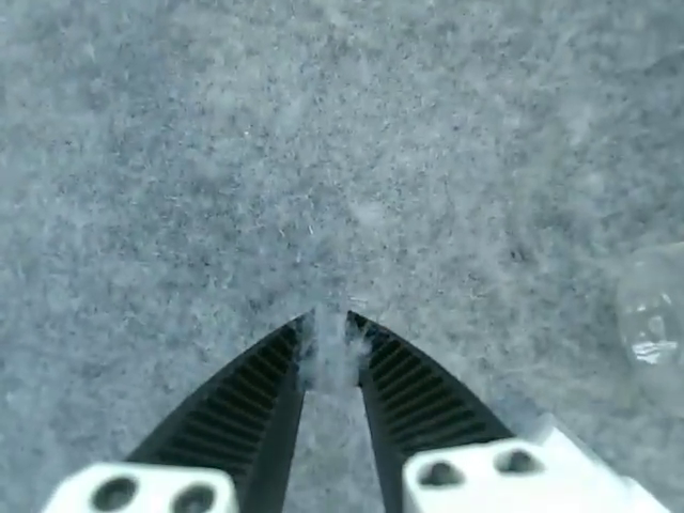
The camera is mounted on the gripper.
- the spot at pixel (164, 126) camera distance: 16.5 cm
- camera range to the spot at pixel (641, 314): 13.7 cm
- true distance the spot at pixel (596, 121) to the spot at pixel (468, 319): 7.1 cm
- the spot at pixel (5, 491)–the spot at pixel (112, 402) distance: 4.8 cm
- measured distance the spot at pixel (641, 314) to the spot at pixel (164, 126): 16.0 cm
